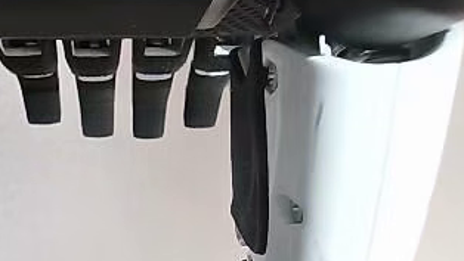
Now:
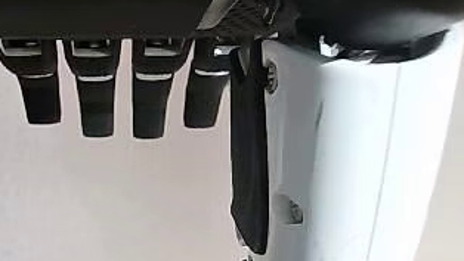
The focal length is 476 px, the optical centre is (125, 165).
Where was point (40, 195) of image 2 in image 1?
[68, 147]
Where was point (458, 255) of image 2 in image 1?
out of view
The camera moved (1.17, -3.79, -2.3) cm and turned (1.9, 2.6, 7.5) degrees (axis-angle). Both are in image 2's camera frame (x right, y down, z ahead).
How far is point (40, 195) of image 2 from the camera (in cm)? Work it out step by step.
In image 1: (68, 147)
Lens distortion: small
With the camera's turn undone = (68, 147) rotated by (-1.9, -2.6, -7.5) degrees = (45, 172)
Parallax in y = 172 - 195 = -23 px
Pixels from centre = 172 - 165 = 7 px
Depth = (focal length * move down - pixels from centre * move ahead) / parallax = (476 * (-3.79) - 7 * (-2.3)) / (-23) = (-1804.04 - (-16.1)) / (-23) = -1787.94 / (-23) = 77.7 cm
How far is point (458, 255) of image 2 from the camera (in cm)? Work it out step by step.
In image 1: out of view, so can't triangulate
Depth by eye ~ 125.0 cm
